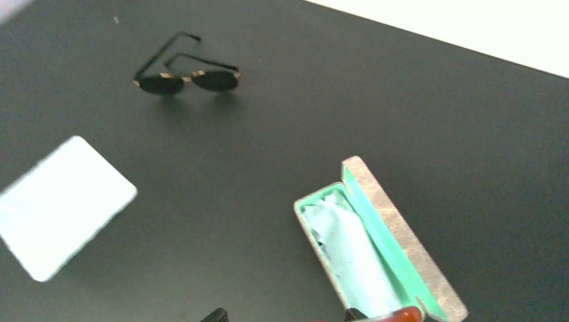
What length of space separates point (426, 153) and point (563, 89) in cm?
24.4

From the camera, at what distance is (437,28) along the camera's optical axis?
1.578ft

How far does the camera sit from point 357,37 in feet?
1.553

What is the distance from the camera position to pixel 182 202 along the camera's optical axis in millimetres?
353

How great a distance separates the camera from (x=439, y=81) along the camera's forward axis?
429mm

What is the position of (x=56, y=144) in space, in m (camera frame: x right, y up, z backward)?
(-0.309, 0.024, -0.395)

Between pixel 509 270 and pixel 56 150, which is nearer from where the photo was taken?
pixel 509 270

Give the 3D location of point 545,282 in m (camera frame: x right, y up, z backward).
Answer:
(0.279, -0.128, -0.304)

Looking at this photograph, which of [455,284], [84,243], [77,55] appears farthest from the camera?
[77,55]

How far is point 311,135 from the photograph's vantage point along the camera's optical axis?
391 mm

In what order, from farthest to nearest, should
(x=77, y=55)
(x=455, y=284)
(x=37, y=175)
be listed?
(x=77, y=55)
(x=37, y=175)
(x=455, y=284)

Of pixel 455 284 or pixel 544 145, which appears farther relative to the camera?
pixel 544 145

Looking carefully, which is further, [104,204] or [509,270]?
[104,204]

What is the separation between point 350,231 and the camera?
310mm

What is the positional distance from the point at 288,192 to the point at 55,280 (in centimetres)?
27.7

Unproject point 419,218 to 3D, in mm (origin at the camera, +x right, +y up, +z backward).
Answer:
(161, -66, -338)

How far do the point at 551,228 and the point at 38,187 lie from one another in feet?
2.035

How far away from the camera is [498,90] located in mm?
420

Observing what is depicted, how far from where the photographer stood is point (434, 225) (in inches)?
13.13

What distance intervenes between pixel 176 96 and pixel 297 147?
196 millimetres

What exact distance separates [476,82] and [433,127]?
0.114m

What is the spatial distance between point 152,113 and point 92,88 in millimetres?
113

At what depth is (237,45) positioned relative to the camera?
47.1 cm
